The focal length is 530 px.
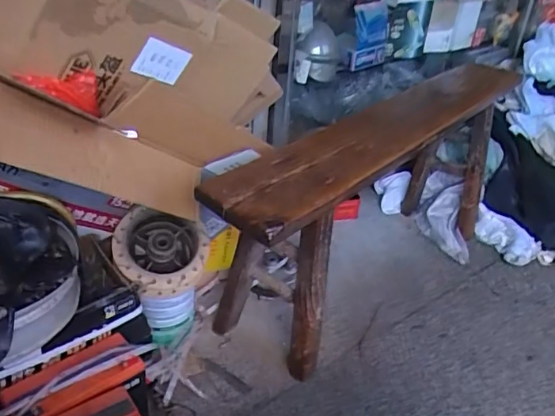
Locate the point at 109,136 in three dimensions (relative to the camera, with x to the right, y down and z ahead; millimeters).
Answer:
(-231, -99, 721)

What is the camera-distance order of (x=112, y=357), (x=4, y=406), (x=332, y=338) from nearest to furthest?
1. (x=4, y=406)
2. (x=112, y=357)
3. (x=332, y=338)

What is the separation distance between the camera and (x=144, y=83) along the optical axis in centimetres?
76.2

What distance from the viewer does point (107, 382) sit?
71.3 cm

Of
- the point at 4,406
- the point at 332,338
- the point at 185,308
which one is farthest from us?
the point at 332,338

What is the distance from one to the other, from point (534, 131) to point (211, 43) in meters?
0.976

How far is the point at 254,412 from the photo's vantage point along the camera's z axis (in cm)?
89.7

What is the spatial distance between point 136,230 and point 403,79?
102.0cm

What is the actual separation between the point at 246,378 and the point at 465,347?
1.441ft

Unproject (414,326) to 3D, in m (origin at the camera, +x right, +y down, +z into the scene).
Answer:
(0.282, 0.244, 1.100)

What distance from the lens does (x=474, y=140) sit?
4.113ft

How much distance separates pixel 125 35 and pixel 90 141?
150 millimetres

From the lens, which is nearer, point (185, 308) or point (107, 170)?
point (107, 170)

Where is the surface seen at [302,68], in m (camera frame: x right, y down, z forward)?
(0.055, -0.304, 1.151)

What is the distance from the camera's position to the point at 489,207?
1.364 meters

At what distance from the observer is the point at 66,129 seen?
0.678 m

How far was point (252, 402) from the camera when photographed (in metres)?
0.910

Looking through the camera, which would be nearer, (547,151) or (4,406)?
(4,406)

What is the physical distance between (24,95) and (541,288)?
1142 millimetres

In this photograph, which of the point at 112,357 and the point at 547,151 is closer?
the point at 112,357

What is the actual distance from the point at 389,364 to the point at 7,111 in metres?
0.780

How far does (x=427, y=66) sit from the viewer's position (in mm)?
1595

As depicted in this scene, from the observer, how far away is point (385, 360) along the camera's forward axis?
3.353 feet
